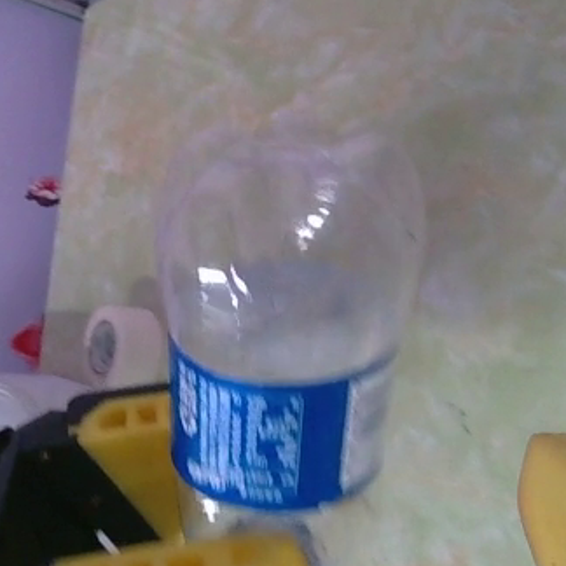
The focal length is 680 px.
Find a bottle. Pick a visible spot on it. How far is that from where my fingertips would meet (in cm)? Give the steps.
Where the fingertips would meet: pixel (227, 475), depth ≈ 9.3 cm
Bottle: pixel (289, 226), depth ≈ 14.9 cm
Forward = object depth − fingertip depth = 14.9 − 9.3 = 5.6 cm
Right of the fingertips ≈ 1.5 cm
Down from the fingertips ≈ -3.3 cm
Distance = √(forward² + right² + down²) = √(5.6² + 1.5² + (-3.3)²) = 6.7 cm
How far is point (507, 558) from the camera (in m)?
0.29
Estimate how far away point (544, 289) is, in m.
0.30
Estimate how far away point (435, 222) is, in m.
0.35
